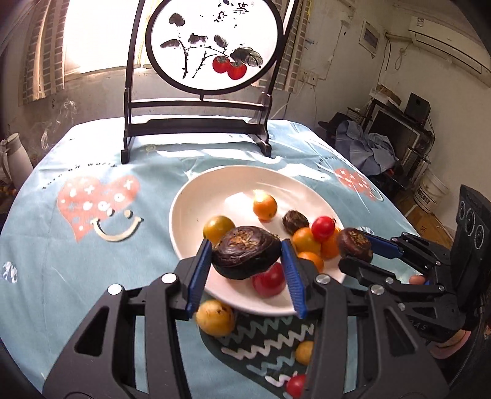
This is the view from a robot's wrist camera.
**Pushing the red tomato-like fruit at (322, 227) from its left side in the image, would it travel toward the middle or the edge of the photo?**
the edge

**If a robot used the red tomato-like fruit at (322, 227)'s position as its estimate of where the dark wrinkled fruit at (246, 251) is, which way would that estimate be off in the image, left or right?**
right

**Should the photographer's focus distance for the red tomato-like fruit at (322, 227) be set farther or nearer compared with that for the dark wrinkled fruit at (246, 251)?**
farther

